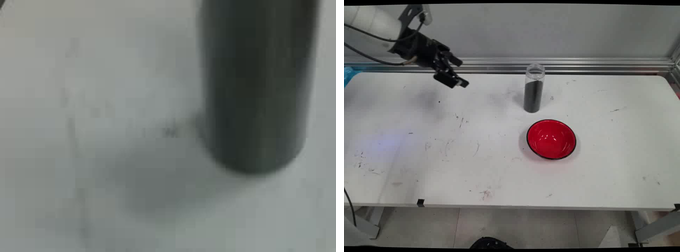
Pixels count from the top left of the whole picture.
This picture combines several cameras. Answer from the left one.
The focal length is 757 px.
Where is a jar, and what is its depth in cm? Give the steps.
Position in the image: (260, 55)
Edge pixels: (200, 56), (314, 56)
Size in the image = 314 − 200 = 114 px
Actual size ≈ 5.9 cm
Depth = focal length × actual size ÷ size in the image = 757 × 5.9 ÷ 114 = 39.2 cm
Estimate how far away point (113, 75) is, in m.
0.502
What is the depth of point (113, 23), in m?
0.522
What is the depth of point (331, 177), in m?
0.455
